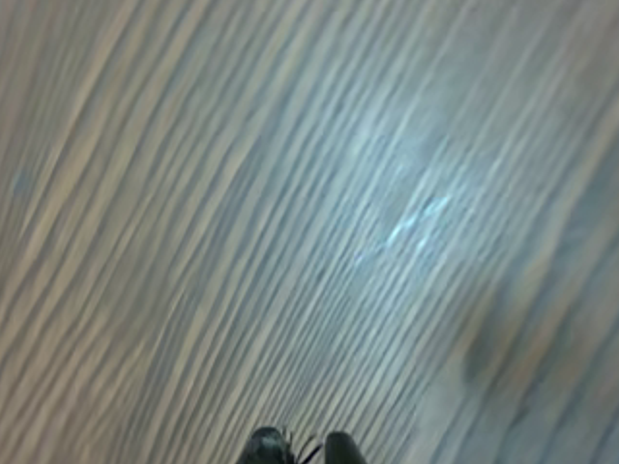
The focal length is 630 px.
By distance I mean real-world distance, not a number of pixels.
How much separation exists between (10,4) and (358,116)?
14.6cm

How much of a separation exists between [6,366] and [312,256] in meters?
0.137

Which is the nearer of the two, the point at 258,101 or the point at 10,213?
the point at 258,101

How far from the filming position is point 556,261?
0.183 meters

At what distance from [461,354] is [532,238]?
0.042 m

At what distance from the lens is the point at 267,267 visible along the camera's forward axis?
212 millimetres

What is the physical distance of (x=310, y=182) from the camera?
0.676 ft

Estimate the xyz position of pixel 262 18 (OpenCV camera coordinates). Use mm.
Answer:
(-16, -71, 208)

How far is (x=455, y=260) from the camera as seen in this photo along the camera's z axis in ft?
0.631

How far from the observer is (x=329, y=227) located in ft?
0.671

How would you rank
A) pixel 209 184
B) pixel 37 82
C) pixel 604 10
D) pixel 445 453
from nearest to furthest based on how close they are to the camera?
pixel 604 10
pixel 445 453
pixel 209 184
pixel 37 82

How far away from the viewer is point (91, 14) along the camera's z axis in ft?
0.754

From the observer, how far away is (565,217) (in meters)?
0.182

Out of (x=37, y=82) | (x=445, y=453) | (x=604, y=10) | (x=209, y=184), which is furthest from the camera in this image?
(x=37, y=82)

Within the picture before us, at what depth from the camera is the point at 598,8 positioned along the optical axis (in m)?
0.176

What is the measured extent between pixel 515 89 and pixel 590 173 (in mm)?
32

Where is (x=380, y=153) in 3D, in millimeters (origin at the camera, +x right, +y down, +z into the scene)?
(22, -25, 198)

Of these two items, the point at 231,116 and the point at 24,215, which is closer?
the point at 231,116

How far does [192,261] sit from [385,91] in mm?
89

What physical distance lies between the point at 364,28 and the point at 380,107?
0.026 m

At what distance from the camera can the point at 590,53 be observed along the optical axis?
177 mm

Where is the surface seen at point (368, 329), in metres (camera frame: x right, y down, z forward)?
(0.019, 0.031, 0.202)

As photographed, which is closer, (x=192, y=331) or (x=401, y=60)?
(x=401, y=60)
